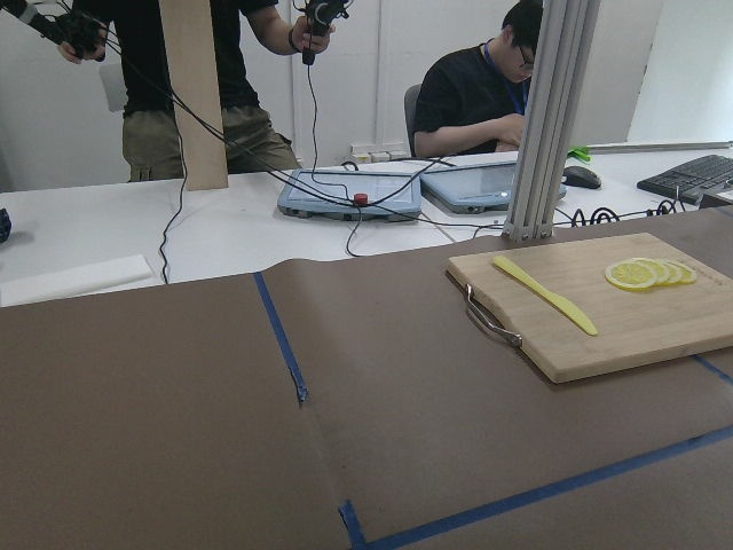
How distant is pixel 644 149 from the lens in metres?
1.60

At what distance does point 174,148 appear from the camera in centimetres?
142.2

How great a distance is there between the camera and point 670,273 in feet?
2.16

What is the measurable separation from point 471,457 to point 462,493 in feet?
0.12

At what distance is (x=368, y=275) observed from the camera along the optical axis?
0.68 meters

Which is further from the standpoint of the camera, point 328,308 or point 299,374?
point 328,308

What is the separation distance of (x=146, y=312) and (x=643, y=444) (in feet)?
1.67

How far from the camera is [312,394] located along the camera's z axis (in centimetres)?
48.6

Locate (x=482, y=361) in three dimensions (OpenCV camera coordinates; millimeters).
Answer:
(116, 84, 535)

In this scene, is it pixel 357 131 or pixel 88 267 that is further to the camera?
pixel 357 131

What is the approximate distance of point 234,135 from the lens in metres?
1.51

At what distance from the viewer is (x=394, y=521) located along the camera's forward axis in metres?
0.38

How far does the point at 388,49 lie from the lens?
2.52m

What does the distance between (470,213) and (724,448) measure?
2.425ft

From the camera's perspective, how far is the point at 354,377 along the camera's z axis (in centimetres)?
50.8

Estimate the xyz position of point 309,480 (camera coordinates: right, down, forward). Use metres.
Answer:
(-0.043, 0.153, 0.403)

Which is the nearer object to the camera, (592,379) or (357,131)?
(592,379)

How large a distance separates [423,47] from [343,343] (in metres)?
2.37

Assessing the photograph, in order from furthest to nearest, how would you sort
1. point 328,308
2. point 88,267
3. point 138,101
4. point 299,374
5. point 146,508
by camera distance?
point 138,101 > point 88,267 > point 328,308 > point 299,374 > point 146,508

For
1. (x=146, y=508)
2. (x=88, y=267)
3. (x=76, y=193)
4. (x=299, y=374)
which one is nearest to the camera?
(x=146, y=508)

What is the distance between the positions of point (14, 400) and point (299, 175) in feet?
2.73

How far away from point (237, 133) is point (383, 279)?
1014mm

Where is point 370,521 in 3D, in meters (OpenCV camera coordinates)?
(0.002, 0.171, 0.374)
